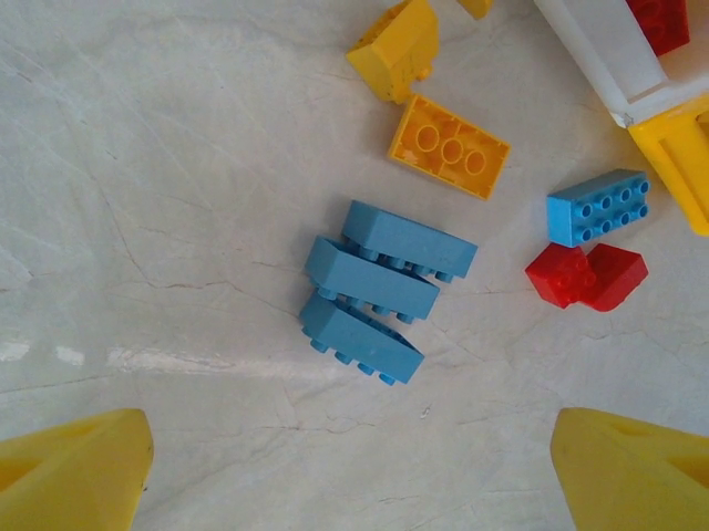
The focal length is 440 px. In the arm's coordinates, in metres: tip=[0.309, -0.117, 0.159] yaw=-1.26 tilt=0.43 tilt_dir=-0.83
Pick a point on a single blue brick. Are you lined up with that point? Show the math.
Single blue brick: pixel (597, 206)
Going straight down, the gripper lands at: (239, 266)
Gap right in the picture ~ 0.213 m
Gap up in the picture ~ 0.022 m
Picture right, in the arm's axes = (cos(yaw), sin(yaw)) = (cos(-1.26), sin(-1.26)) = (0.306, -0.952)
Picture up, in the arm's axes = (-sin(yaw), cos(yaw)) = (0.952, 0.306)
Move = gap right * picture right + gap up * picture up = 0.213 * (0.306, -0.952) + 0.022 * (0.952, 0.306) = (0.086, -0.196) m
Goal = tip + move = (0.309, -0.117) + (0.086, -0.196) = (0.395, -0.313) m
Length of the move = sqrt(0.086**2 + (-0.196)**2) = 0.214 m
Lined up (within 0.02 m)? 0.214 >= 0.02, so no
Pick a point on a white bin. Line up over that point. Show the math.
White bin: pixel (604, 50)
Going straight down, the gripper lands at: (239, 266)
Gap right in the picture ~ 0.173 m
Gap up in the picture ~ 0.103 m
Picture right, in the arm's axes = (cos(yaw), sin(yaw)) = (cos(-1.26), sin(-1.26)) = (0.306, -0.952)
Picture up, in the arm's axes = (-sin(yaw), cos(yaw)) = (0.952, 0.306)
Move = gap right * picture right + gap up * picture up = 0.173 * (0.306, -0.952) + 0.103 * (0.952, 0.306) = (0.151, -0.133) m
Goal = tip + move = (0.309, -0.117) + (0.151, -0.133) = (0.460, -0.250) m
Length of the move = sqrt(0.151**2 + (-0.133)**2) = 0.201 m
Already lined up (within 0.02 m)? 0.201 >= 0.02, so no
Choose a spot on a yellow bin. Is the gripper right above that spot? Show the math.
Yellow bin: pixel (679, 155)
Going straight down, the gripper lands at: (239, 266)
Gap right in the picture ~ 0.244 m
Gap up in the picture ~ 0.053 m
Picture right, in the arm's axes = (cos(yaw), sin(yaw)) = (cos(-1.26), sin(-1.26)) = (0.306, -0.952)
Picture up, in the arm's axes = (-sin(yaw), cos(yaw)) = (0.952, 0.306)
Move = gap right * picture right + gap up * picture up = 0.244 * (0.306, -0.952) + 0.053 * (0.952, 0.306) = (0.125, -0.216) m
Goal = tip + move = (0.309, -0.117) + (0.125, -0.216) = (0.434, -0.333) m
Length of the move = sqrt(0.125**2 + (-0.216)**2) = 0.250 m
Lined up (within 0.02 m)? 0.250 >= 0.02, so no
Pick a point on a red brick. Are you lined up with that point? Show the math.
Red brick: pixel (587, 278)
Going straight down, the gripper lands at: (239, 266)
Gap right in the picture ~ 0.214 m
Gap up in the picture ~ -0.025 m
Picture right, in the arm's axes = (cos(yaw), sin(yaw)) = (cos(-1.26), sin(-1.26)) = (0.306, -0.952)
Picture up, in the arm's axes = (-sin(yaw), cos(yaw)) = (0.952, 0.306)
Move = gap right * picture right + gap up * picture up = 0.214 * (0.306, -0.952) + (-0.025) * (0.952, 0.306) = (0.042, -0.211) m
Goal = tip + move = (0.309, -0.117) + (0.042, -0.211) = (0.351, -0.328) m
Length of the move = sqrt(0.042**2 + (-0.211)**2) = 0.215 m
Lined up (within 0.02 m)? 0.215 >= 0.02, so no
